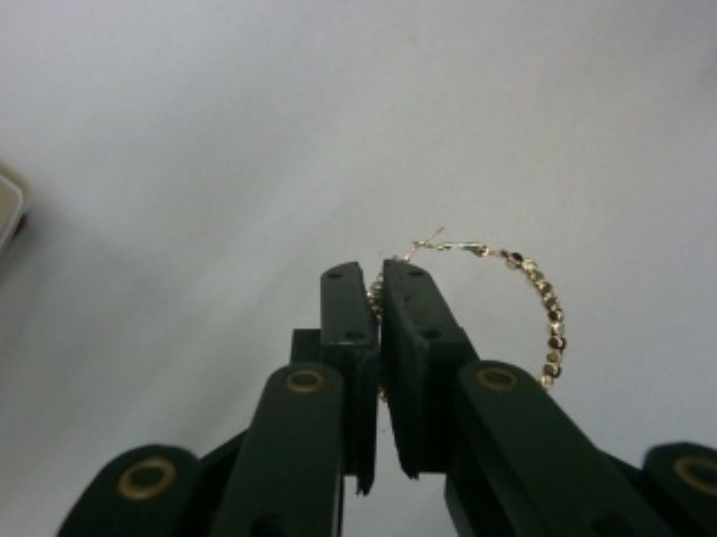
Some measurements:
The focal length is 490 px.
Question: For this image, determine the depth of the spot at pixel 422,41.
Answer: 20.3 cm or so.

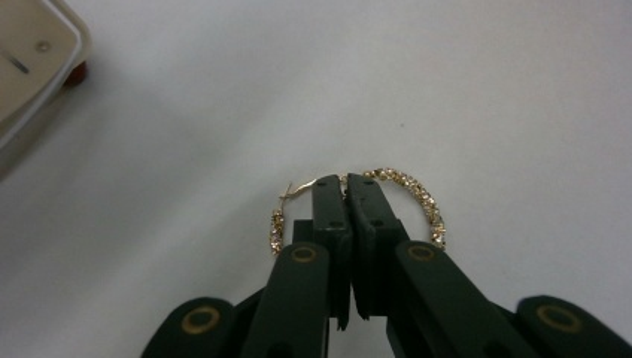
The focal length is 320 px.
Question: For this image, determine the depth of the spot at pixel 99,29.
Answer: 14.1 cm or so.

